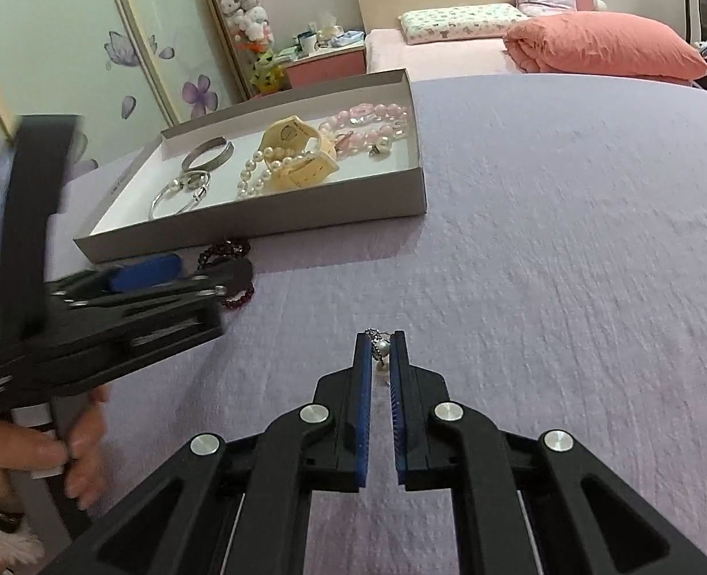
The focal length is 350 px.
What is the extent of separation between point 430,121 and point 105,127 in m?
1.314

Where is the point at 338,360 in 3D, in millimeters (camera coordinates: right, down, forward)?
(-8, 36, 172)

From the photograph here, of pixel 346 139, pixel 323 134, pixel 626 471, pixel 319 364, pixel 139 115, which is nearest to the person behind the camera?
pixel 626 471

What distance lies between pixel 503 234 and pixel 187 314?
17.4 centimetres

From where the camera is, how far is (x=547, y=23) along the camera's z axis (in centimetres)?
79.9

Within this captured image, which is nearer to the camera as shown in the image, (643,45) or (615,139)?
(615,139)

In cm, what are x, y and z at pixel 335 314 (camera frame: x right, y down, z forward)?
(-1.0, 1.4, 19.1)

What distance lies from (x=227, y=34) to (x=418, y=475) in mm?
2481

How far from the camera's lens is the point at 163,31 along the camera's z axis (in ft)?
3.950

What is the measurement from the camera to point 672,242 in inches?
6.12

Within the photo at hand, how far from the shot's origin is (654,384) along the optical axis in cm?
11.6

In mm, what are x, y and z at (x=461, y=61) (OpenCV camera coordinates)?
(423, -896, 1162)

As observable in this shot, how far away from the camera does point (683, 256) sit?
14.7 centimetres

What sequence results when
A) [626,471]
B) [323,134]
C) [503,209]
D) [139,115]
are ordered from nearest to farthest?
[626,471]
[503,209]
[323,134]
[139,115]

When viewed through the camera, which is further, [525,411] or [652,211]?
[652,211]

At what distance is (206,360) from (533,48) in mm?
1383

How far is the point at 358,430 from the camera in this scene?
7.5 centimetres

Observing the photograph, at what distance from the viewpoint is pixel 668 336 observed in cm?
12.6

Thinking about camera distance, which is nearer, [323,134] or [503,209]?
[503,209]

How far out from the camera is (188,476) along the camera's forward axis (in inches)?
2.23

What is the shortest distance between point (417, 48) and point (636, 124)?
145.7 centimetres

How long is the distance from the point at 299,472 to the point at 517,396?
0.368 feet

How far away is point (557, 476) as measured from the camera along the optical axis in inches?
2.04
